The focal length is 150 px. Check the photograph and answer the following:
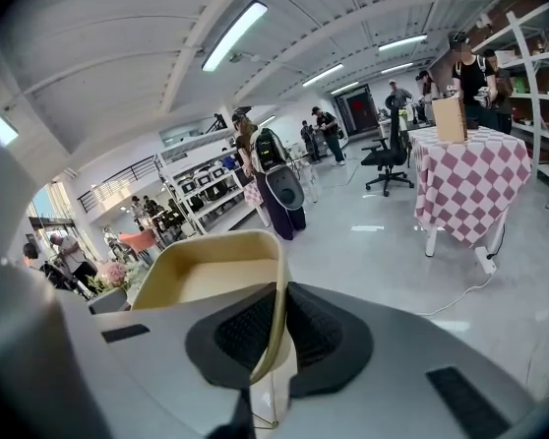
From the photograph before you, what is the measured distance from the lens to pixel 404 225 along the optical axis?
3.537 feet

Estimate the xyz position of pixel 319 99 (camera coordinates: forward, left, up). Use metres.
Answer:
(4.089, -1.487, 4.125)

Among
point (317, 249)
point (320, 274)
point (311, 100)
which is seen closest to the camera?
point (320, 274)

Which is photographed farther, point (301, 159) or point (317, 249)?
point (301, 159)

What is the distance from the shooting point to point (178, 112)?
90.44 inches

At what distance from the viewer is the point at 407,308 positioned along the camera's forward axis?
600 millimetres

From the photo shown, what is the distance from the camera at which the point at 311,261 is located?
1340 mm

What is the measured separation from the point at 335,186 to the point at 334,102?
15.659 ft

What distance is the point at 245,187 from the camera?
6.810 feet

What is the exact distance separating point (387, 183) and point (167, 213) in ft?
14.274

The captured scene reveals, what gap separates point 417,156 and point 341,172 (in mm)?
2484

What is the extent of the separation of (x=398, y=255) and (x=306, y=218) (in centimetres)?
129.6

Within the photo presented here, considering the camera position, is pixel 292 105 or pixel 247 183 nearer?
pixel 247 183

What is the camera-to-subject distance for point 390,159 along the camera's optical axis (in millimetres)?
1379

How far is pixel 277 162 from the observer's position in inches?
55.79

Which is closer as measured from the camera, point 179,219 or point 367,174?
point 367,174

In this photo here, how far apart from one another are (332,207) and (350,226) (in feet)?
1.887

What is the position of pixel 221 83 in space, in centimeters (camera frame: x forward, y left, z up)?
(230.6, 114.0, 277.7)

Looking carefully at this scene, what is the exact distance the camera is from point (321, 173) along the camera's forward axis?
3612mm

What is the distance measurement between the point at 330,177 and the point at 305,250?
221.3 cm

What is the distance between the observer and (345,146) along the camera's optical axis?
16.978 ft

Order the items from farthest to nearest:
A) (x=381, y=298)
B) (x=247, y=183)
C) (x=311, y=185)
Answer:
(x=311, y=185) > (x=247, y=183) > (x=381, y=298)

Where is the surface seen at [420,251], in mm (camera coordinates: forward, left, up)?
(810, -1087, -256)
